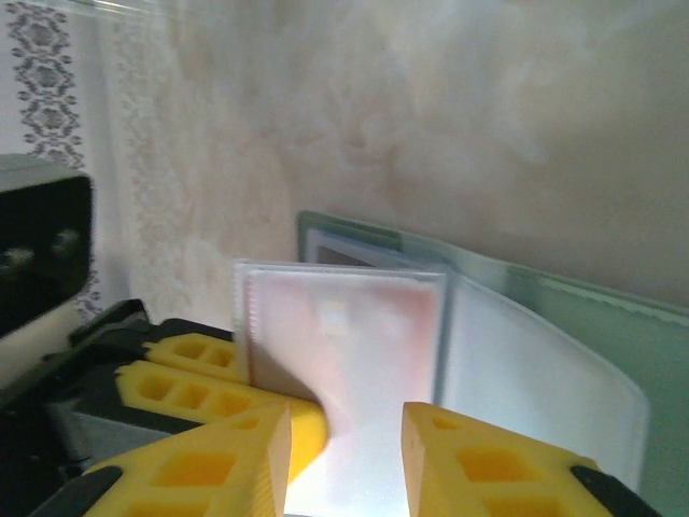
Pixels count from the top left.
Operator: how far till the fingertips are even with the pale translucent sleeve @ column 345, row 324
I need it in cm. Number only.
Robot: 3.4
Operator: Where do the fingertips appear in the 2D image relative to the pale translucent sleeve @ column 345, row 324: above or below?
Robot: below
